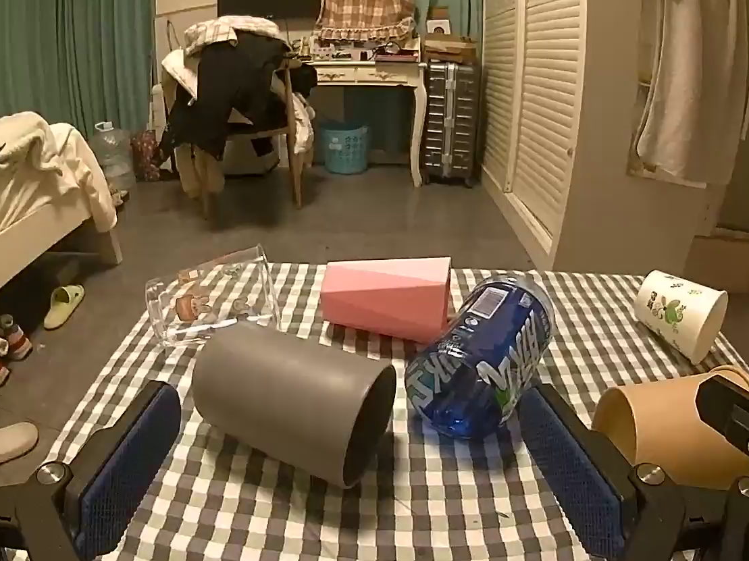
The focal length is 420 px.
With the origin at the grey cup near (294,400) and x increasing to the left in the image, is the white printed cup near (682,312)'s x coordinate positive or negative?
negative
If the grey cup near (294,400) drifted to the right in the image and the blue bottle near (483,360) didn't move, would the two get closer horizontally?
yes
As a shutter curtain closes across the frame starting from the left, which is hidden last, the blue bottle near (483,360) or the white printed cup near (682,312)?
the white printed cup
